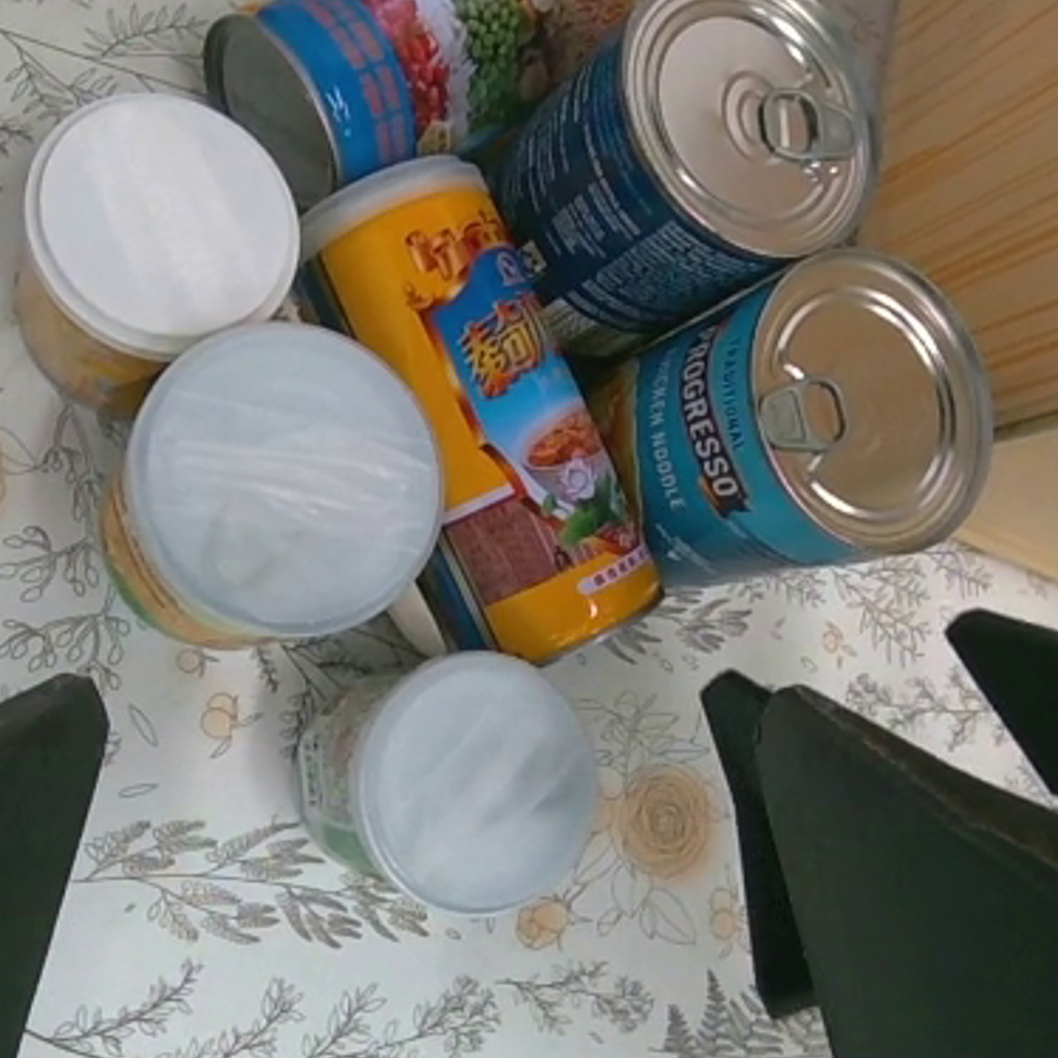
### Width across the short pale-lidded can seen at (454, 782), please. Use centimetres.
About 8.5 centimetres.

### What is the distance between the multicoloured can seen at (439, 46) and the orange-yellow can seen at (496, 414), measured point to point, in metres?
About 0.108 metres.

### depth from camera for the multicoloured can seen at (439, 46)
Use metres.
About 0.313 metres.

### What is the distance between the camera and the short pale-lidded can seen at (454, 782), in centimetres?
About 28.0 centimetres.

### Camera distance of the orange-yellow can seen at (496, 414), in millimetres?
About 306 millimetres.

